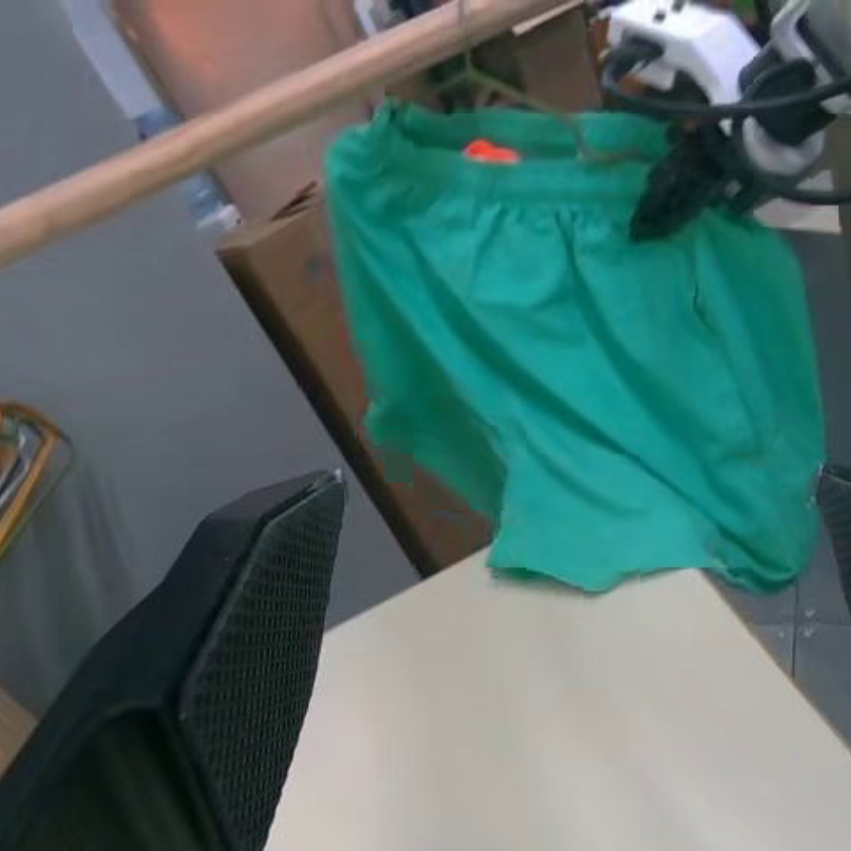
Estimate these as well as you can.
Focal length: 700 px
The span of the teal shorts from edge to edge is 33 cm.
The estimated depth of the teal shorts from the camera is 49 cm.
